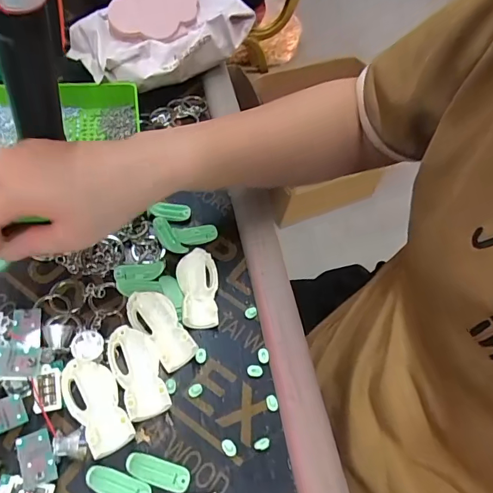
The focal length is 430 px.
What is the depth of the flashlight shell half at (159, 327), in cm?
32.5
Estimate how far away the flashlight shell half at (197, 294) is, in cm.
34.8
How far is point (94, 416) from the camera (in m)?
0.288
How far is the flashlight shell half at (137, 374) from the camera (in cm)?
30.8
